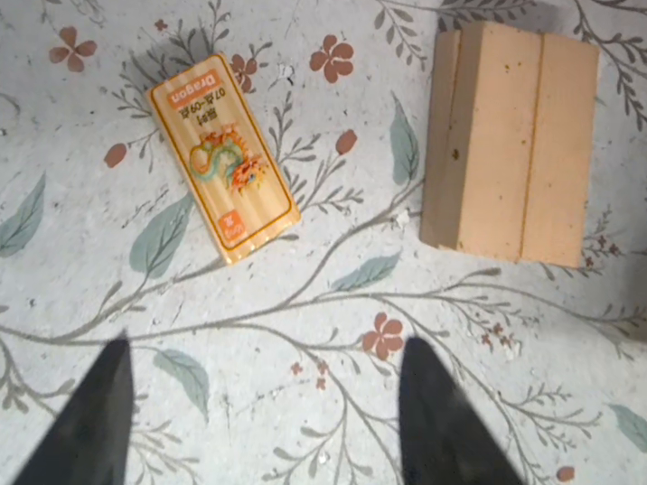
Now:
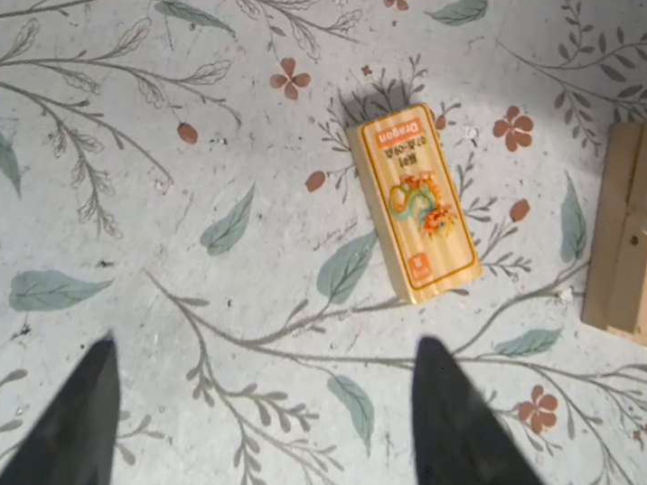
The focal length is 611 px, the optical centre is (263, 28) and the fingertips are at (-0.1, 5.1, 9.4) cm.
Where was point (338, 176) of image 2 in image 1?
[141, 144]
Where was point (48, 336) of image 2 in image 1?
out of view
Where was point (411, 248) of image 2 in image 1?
[220, 208]
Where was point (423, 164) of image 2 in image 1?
[224, 118]
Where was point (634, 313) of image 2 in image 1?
[456, 229]
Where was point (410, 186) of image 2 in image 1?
[212, 143]
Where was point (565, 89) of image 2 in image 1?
[384, 7]
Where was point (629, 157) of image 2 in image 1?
[451, 67]
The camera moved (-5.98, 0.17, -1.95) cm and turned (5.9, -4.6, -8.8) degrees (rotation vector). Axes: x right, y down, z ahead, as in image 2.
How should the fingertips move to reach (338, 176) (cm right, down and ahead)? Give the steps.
Match in image 1: (141, 144)
Lens distortion: small
With the camera's turn undone = (141, 144) rotated by (-5.9, 4.6, 8.8) degrees = (168, 192)
Shift in x = 168 - 338 = -170 px
Pixels from centre = 168 - 263 = -95 px
Depth = (focal length * move right - pixels from centre * move ahead) / shift = (611 * (-5.98) - (-95) * (-1.95)) / (-170) = (-3653.78 - 185.25) / (-170) = -3839.03 / (-170) = 22.6 cm
Right of the camera: about 2.8 cm
Down from the camera: about 5.1 cm
Offset = (right, down, depth) - fingertips = (2.8, 5.1, 22.6) - (-0.1, 5.1, 9.4) = (2.9, 0.0, 13.2) cm
Between the fingers? no
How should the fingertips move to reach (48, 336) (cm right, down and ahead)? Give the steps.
Match in image 1: out of view, so can't triangulate
Depth: about 19.7 cm
Right of the camera: about -6.9 cm
Down from the camera: about 9.3 cm
Offset = (right, down, depth) - fingertips = (-6.9, 9.3, 19.7) - (-0.1, 5.1, 9.4) = (-6.8, 4.2, 10.3) cm
Between the fingers? no
